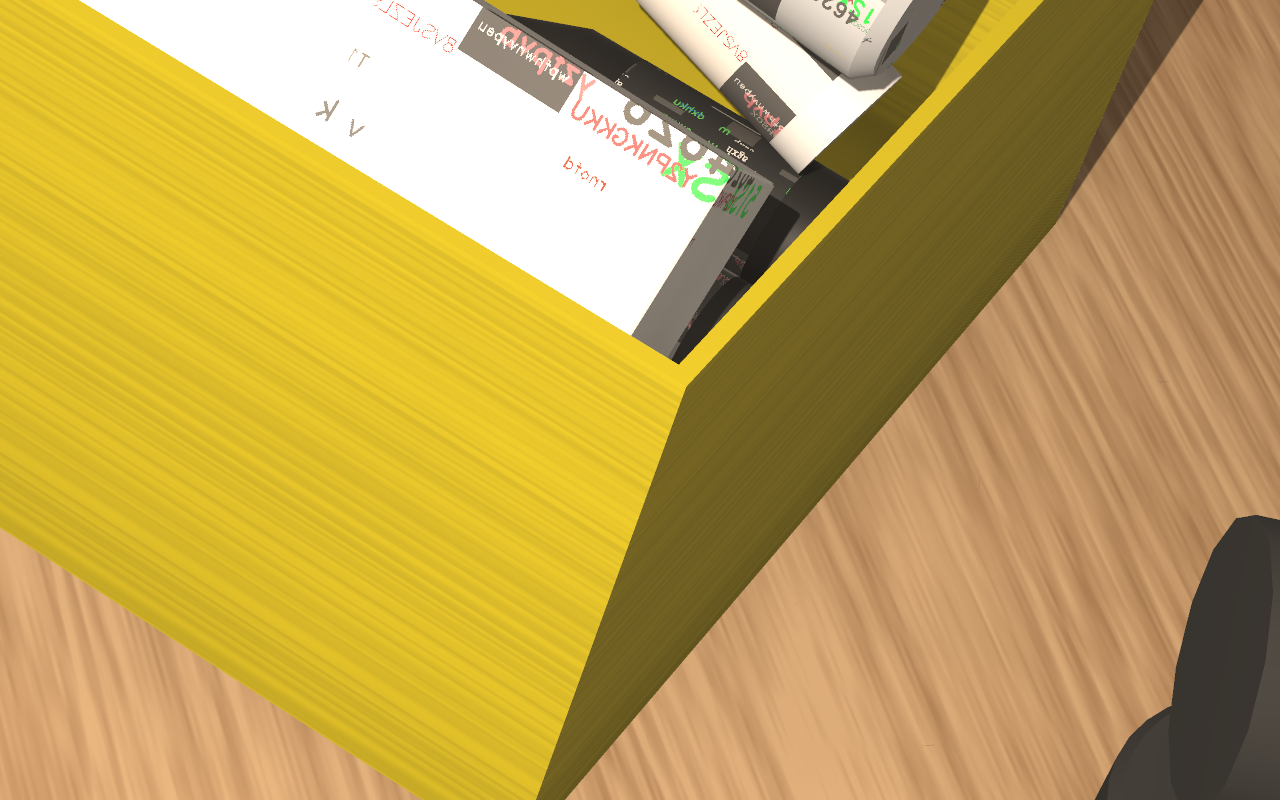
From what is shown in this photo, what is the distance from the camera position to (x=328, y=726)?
51.70 inches

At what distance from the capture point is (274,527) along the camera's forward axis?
1.273 m

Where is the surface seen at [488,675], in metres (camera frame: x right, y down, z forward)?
(-0.046, 0.084, 1.259)

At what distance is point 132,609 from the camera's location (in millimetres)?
1332

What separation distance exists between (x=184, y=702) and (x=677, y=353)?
0.218 meters

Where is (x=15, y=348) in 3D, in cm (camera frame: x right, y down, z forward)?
(-19.5, -1.6, 129.0)

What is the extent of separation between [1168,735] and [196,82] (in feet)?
1.320

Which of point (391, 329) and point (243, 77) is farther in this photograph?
point (243, 77)

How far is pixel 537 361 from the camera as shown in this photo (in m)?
1.173

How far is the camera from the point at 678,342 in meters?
1.411

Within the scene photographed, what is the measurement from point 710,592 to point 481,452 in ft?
0.555

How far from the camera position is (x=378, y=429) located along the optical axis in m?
1.224

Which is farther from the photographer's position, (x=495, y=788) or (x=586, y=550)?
(x=495, y=788)

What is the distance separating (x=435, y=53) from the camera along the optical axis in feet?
4.228

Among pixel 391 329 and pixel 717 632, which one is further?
pixel 717 632

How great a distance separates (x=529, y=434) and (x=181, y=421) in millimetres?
133

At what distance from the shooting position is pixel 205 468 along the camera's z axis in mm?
1274
